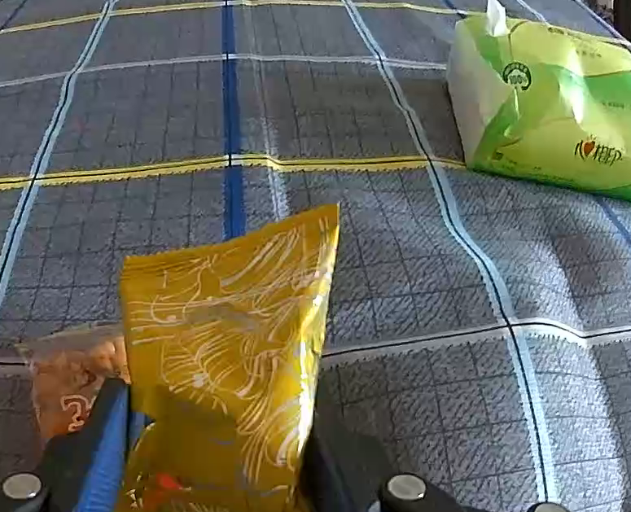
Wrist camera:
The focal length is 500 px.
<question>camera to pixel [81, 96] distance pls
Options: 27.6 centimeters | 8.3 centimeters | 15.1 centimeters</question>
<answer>27.6 centimeters</answer>
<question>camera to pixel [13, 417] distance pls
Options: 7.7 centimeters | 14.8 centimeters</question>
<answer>14.8 centimeters</answer>
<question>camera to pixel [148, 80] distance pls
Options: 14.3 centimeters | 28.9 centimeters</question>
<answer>28.9 centimeters</answer>
